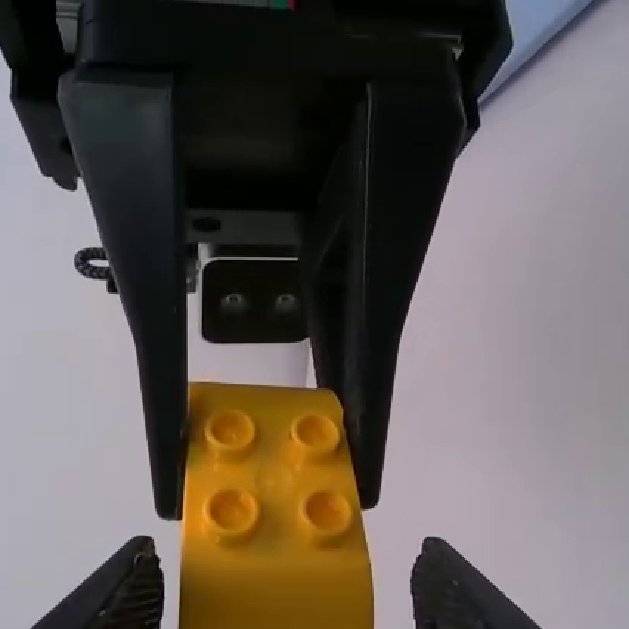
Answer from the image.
Quick one: depth of the yellow block seen at column 276, row 626?
A. 29.0 cm
B. 9.1 cm
C. 13.4 cm
D. 19.7 cm
Answer: B
